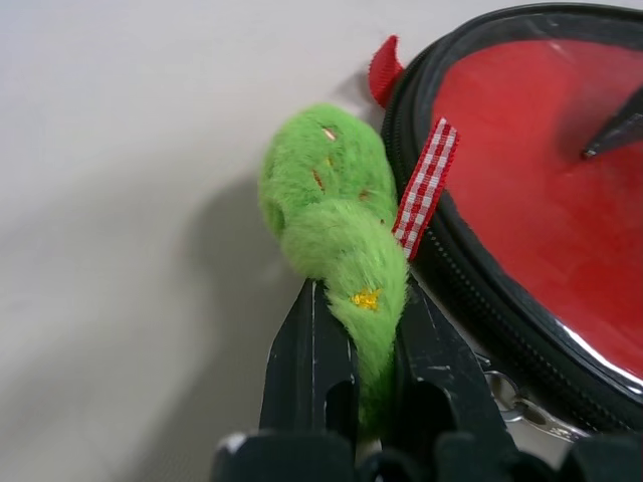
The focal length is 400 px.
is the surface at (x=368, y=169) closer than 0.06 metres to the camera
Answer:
no
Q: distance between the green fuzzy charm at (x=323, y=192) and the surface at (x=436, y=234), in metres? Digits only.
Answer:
0.035
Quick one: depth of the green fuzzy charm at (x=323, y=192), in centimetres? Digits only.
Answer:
8.9
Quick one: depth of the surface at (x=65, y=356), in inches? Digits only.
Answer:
3.8
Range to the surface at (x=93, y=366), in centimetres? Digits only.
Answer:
9.7
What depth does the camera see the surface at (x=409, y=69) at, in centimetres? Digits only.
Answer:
14.5
